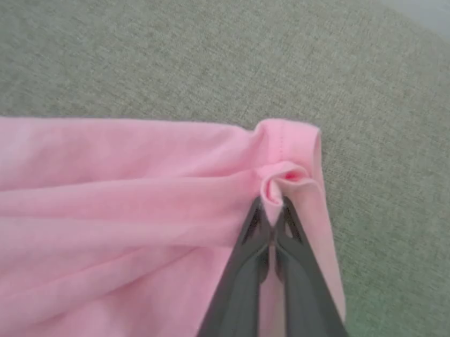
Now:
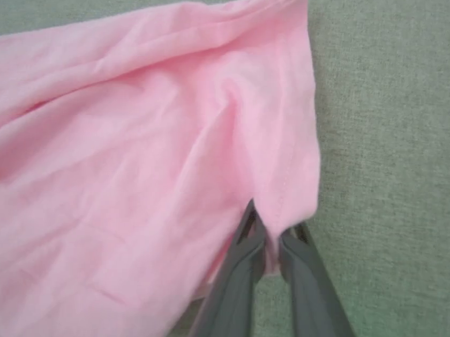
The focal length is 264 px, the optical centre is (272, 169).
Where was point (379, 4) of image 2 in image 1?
out of view
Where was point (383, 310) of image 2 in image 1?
out of view
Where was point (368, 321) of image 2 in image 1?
out of view
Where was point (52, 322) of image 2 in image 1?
out of view
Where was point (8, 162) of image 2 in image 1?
out of view
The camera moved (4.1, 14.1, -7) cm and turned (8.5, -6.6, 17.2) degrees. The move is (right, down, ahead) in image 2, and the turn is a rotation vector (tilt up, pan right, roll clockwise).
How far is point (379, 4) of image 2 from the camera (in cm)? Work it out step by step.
In image 1: out of view, so can't triangulate
Depth by eye ≈ 17.2 cm
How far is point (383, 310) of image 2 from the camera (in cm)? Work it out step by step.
In image 1: out of view, so can't triangulate
Depth by eye ≈ 10.7 cm
